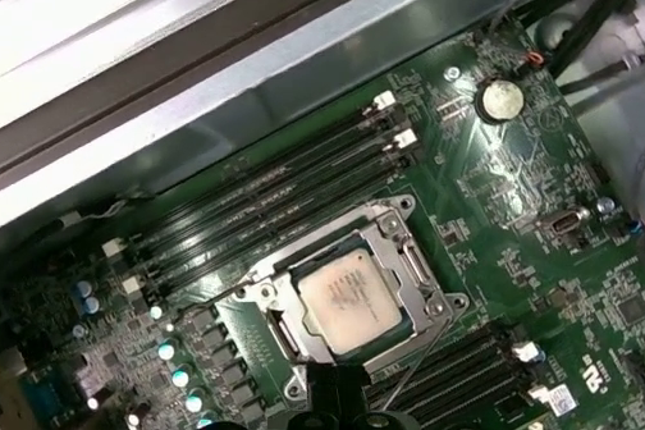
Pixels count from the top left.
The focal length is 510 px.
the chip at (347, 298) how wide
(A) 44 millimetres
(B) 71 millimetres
(A) 44 millimetres
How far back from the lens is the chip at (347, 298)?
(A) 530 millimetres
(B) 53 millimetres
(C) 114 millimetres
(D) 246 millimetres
(D) 246 millimetres
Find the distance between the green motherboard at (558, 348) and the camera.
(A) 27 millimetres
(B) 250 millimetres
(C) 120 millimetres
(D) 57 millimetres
(B) 250 millimetres
